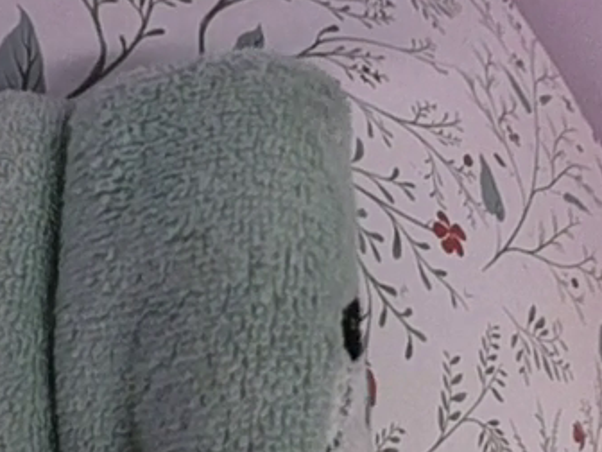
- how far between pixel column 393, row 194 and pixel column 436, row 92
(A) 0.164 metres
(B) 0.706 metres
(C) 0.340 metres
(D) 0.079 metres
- D
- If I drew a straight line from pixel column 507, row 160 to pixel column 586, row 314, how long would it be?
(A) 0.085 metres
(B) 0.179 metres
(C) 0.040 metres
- A
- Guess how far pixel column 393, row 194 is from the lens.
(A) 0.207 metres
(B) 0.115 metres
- A
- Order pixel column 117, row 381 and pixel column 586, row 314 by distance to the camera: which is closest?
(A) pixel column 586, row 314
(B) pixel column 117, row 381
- B
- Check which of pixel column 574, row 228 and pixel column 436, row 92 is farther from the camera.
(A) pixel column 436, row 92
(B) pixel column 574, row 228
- B
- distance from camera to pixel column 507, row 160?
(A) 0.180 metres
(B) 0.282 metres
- B
